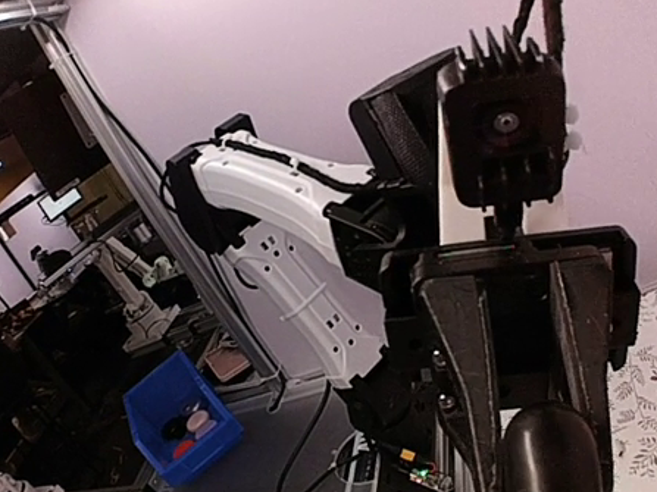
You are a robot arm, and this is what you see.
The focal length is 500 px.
How far does pixel [393, 379] lie from the point of view of this shot?
roughly 521mm

How far does pixel [294, 444] lie from the point of view of this shot?
roughly 702mm

How far does pixel [484, 488] lie from the point of view of this shot?
roughly 115mm

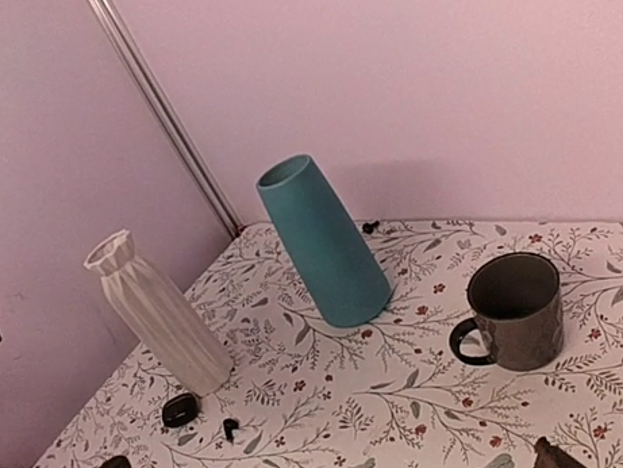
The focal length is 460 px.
How far does pixel [191, 442] lie from the point of view of this shot?
roughly 533mm

How far does pixel [326, 56] lie from the point of view of this shot?
roughly 613mm

How far does pixel [475, 20] lie from the point of view of this shot?
roughly 462mm

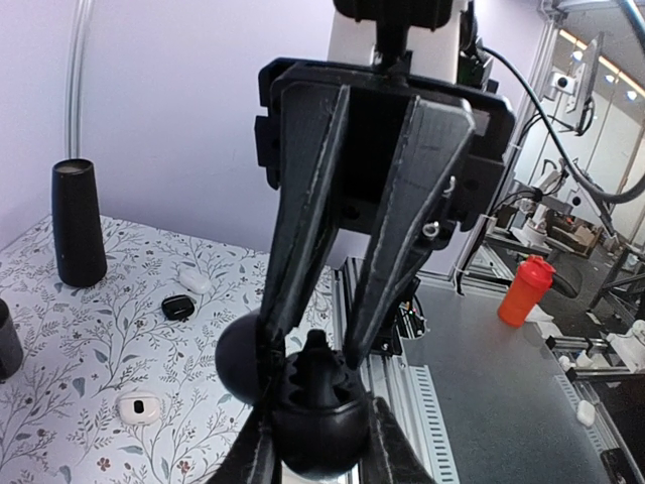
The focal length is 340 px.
How far does pixel [450, 425] lie from the point of view of this shot?
roughly 449mm

How far does pixel [391, 14] lie from the point of view of this shot?
roughly 93mm

How far does pixel [576, 83] lie from the point of view of this shot?
roughly 550mm

